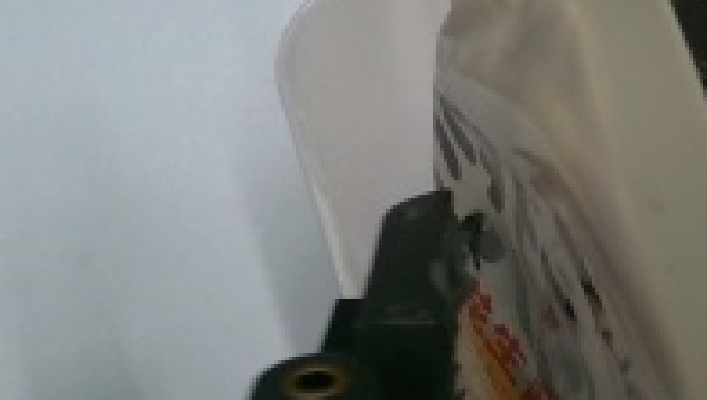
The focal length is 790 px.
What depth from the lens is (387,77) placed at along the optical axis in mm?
187

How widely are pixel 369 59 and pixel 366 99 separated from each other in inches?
0.42

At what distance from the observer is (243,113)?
0.896 feet

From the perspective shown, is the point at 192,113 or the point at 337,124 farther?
the point at 192,113

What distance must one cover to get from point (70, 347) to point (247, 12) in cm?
13.3

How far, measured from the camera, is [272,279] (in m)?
0.239

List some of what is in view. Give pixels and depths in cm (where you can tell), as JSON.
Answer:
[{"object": "container", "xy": [337, 106], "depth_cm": 17.9}, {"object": "pouch", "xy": [647, 246]}]

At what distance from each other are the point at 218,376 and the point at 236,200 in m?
0.058

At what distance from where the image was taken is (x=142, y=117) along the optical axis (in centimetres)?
28.0

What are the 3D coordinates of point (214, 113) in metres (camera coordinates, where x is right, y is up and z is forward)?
(-0.046, 0.029, 0.275)

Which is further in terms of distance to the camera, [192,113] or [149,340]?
[192,113]

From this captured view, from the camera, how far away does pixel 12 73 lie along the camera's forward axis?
301 millimetres

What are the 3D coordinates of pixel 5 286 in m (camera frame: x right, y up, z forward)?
(-0.104, -0.026, 0.255)

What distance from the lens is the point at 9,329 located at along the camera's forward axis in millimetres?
247

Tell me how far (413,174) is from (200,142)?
87 mm

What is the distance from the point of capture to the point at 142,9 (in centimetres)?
30.8

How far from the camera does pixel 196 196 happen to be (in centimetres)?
25.9
